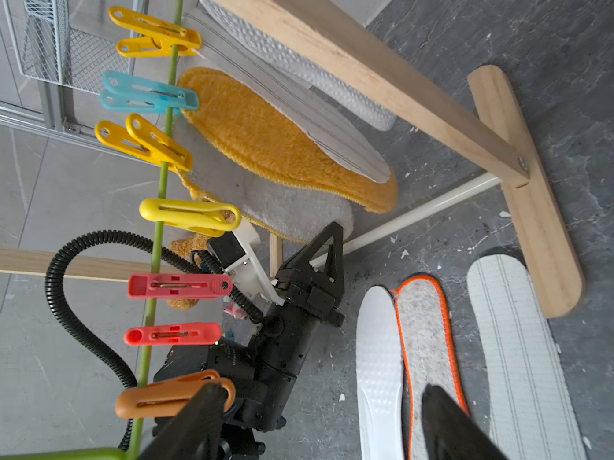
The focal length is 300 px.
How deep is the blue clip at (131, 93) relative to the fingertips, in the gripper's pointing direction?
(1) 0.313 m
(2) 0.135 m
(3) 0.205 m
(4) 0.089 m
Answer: 2
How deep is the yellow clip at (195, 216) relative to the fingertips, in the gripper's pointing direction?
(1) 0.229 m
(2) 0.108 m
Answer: 2
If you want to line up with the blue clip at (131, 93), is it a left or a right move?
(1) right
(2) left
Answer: 2
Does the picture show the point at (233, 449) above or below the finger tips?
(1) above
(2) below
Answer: 2
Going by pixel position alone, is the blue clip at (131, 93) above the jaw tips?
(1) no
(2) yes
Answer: 2
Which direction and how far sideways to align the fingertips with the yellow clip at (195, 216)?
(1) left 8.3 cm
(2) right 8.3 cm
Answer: 1
